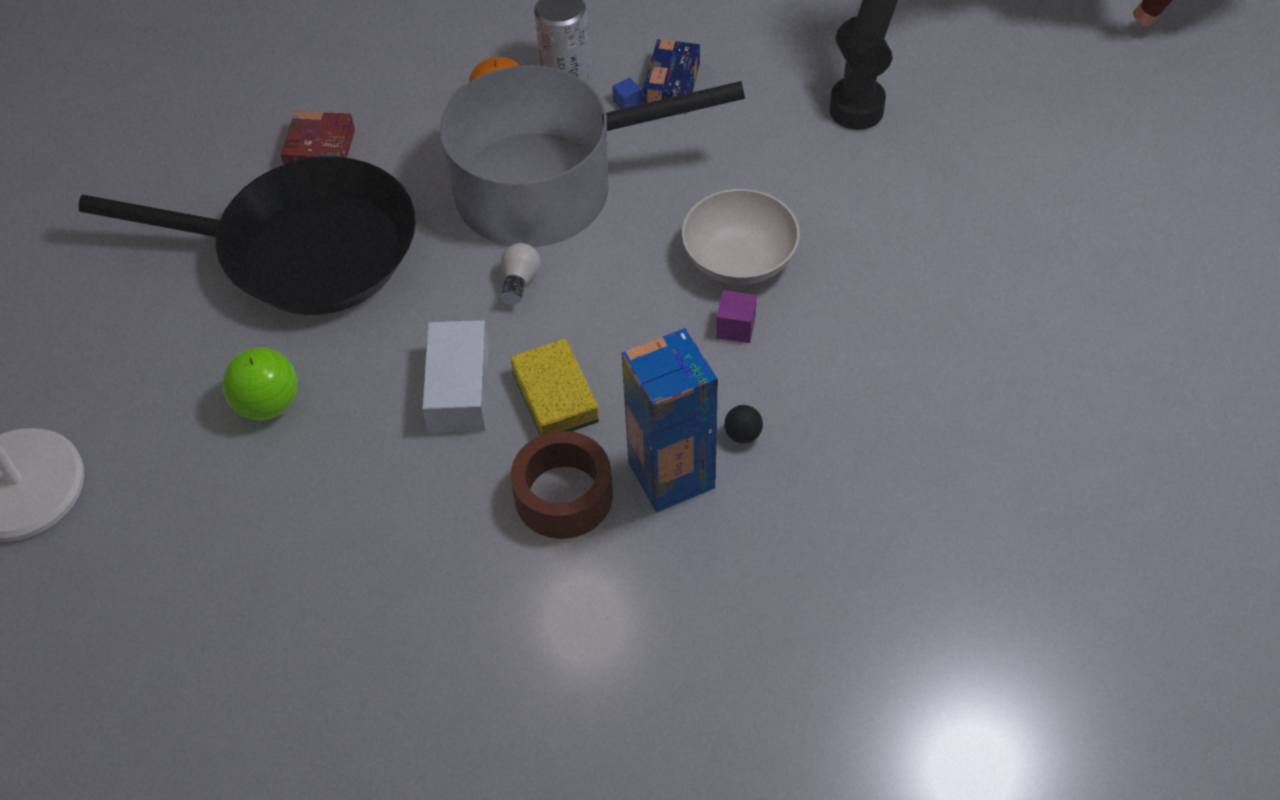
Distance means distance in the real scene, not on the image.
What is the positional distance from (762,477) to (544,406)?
25.3 centimetres

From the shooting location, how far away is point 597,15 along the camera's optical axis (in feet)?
7.06

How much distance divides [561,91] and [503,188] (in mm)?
195

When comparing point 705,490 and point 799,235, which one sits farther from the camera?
point 799,235

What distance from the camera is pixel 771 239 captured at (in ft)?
6.22

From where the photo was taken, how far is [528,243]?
1904 mm

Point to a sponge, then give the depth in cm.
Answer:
(554, 388), 174.8 cm

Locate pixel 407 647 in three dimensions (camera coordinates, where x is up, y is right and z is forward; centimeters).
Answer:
(-25.3, -23.8, 160.2)

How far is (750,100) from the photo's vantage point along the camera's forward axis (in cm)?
204.7

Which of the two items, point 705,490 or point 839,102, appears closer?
point 705,490

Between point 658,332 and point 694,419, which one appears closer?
point 694,419

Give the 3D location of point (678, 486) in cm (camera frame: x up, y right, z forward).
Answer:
(-9.2, 4.1, 166.4)

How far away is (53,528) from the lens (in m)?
1.70

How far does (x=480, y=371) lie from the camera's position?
174.3 centimetres

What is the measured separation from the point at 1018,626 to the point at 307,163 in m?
1.02

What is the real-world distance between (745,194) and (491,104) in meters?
0.34

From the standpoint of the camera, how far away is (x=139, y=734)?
1.55 m

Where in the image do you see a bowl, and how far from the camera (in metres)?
[740,236], 1.906 metres

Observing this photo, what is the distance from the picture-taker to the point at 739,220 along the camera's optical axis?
190.9cm
